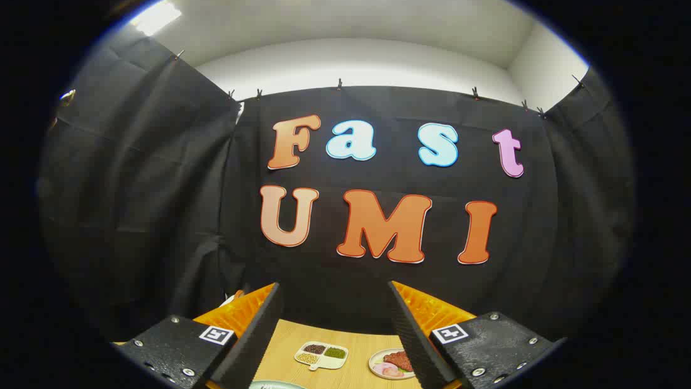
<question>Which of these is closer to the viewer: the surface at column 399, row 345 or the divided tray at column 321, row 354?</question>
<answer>divided tray at column 321, row 354</answer>
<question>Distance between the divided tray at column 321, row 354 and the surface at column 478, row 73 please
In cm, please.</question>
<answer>175.9</answer>
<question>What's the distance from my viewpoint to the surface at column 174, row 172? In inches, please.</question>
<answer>27.4</answer>
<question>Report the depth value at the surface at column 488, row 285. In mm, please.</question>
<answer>666</answer>
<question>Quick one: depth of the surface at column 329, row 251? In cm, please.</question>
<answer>84.3</answer>
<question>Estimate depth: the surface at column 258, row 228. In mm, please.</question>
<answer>948</answer>
